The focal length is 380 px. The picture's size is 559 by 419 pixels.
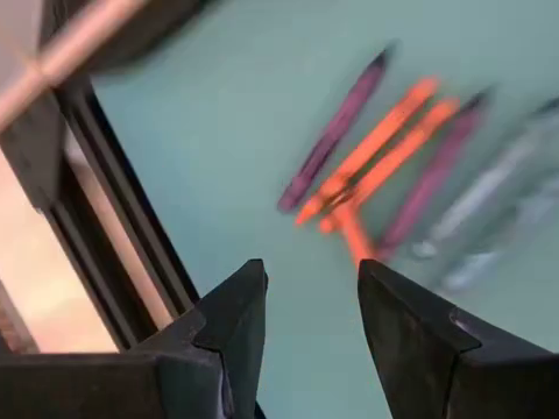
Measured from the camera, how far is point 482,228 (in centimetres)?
15.6

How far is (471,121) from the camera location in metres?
0.153

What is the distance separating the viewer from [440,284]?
0.546 ft

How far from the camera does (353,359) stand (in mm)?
186

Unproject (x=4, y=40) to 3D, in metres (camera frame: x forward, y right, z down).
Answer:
(0.210, -0.155, -0.095)

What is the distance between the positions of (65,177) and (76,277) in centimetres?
5.7

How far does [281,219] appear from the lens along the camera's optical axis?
0.185m

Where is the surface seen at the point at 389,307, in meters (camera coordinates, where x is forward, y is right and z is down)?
(0.082, 0.024, 0.021)

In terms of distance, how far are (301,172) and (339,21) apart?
0.221 ft

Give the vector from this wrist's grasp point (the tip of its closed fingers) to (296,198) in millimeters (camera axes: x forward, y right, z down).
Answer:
(68, -2, -25)

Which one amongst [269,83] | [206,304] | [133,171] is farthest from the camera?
[133,171]

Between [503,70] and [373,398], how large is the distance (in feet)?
0.524

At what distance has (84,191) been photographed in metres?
0.205

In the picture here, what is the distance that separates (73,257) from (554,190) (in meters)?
0.231

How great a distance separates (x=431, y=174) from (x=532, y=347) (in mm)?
108

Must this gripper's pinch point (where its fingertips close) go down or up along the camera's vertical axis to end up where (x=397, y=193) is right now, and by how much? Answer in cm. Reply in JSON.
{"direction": "up", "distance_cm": 2.7}

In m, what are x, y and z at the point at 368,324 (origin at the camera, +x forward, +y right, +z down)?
(0.096, 0.023, 0.029)

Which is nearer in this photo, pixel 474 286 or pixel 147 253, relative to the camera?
pixel 474 286

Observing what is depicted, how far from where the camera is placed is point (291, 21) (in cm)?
16.9

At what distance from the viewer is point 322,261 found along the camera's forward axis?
0.183m

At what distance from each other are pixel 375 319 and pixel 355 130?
98mm

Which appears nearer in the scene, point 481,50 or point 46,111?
point 481,50

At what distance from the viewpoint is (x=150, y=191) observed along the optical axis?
0.666 ft

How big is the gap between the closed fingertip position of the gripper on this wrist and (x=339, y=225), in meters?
0.069

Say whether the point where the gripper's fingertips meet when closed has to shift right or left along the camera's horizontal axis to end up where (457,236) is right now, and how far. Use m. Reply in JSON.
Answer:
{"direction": "right", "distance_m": 0.065}

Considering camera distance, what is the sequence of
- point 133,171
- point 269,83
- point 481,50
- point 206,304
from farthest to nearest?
point 133,171
point 269,83
point 481,50
point 206,304

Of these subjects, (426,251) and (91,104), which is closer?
(426,251)
